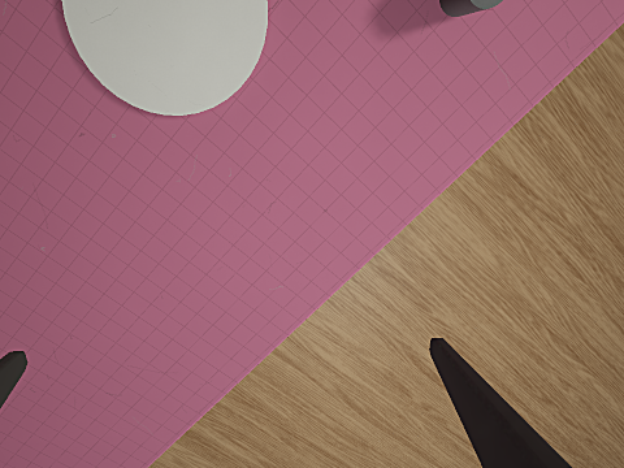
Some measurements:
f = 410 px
Query: How much farther from the camera is the spot at pixel (x=302, y=312) than the spot at pixel (x=489, y=30)? In m, please.
Result: 0.052 metres
Query: The coaster @ (x=169, y=48) is how far from the camera? In m, please.
Result: 0.200 metres
Query: is the camera less than 0.1 metres away from the spot at pixel (x=63, y=307)
Result: No
